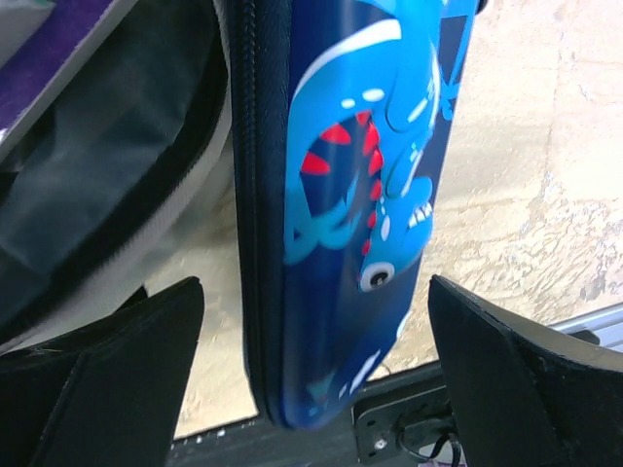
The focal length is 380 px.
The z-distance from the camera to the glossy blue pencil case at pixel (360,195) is 0.100 m.
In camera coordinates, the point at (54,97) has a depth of 0.083 m.
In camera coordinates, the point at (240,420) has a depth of 0.244 m.
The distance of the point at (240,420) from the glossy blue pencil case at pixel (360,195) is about 0.202 m.
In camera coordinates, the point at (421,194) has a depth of 0.133 m.
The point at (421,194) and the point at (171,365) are 0.098 m apart.
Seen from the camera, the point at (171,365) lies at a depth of 0.115 m.
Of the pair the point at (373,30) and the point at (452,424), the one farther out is the point at (452,424).
